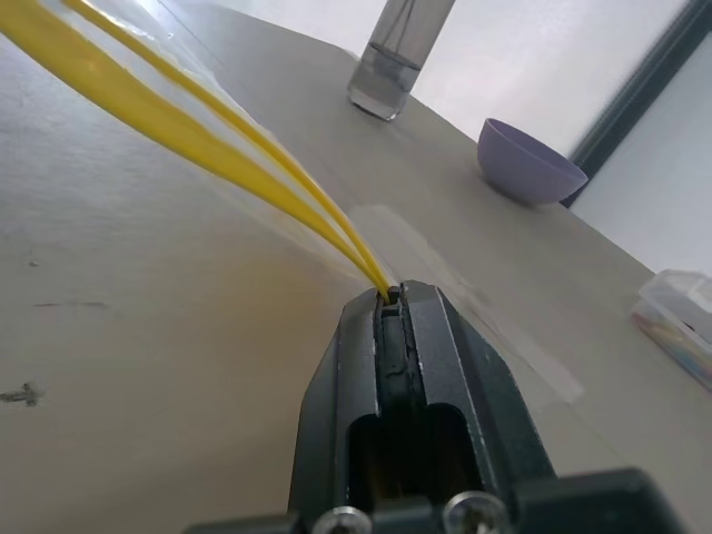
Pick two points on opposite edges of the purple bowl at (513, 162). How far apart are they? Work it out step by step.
Actual span ~ 11.7 cm
Opposite edges: (479, 143), (568, 194)
Apparent span = sqrt((568 - 479)**2 + (194 - 143)**2) = 103 px
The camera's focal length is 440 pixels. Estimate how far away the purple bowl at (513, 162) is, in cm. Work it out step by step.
Distance = focal length * actual span / apparent span = 440 * 11.7 / 103 = 50.0 cm
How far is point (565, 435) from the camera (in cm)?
21.9
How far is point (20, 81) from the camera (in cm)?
21.6
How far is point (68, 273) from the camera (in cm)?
14.8
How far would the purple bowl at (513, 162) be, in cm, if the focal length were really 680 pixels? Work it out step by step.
Distance = focal length * actual span / apparent span = 680 * 11.7 / 103 = 77.2 cm
